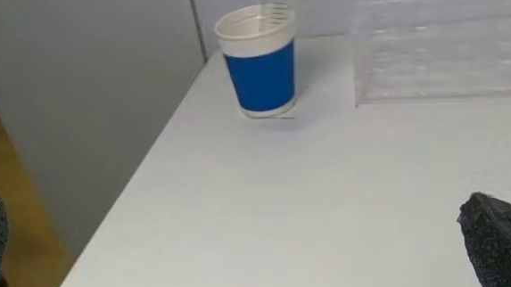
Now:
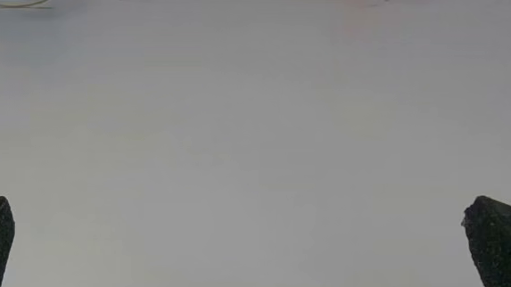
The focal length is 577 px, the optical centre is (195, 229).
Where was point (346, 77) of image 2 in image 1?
out of view
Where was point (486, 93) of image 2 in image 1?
out of view
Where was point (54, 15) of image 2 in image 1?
[297, 125]
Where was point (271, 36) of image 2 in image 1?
[508, 146]
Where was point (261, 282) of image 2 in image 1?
out of view
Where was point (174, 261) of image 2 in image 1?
out of view
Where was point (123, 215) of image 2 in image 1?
out of view
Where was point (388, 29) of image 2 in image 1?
out of view
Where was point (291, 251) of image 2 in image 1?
out of view
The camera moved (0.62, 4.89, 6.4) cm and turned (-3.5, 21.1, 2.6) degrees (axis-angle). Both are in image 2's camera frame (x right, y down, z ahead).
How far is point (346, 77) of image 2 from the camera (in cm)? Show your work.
Same point in image 1: out of view, so can't triangulate
Depth ≈ 41.7 cm
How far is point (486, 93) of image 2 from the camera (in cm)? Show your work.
Same point in image 1: out of view, so can't triangulate
Depth ≈ 40.1 cm
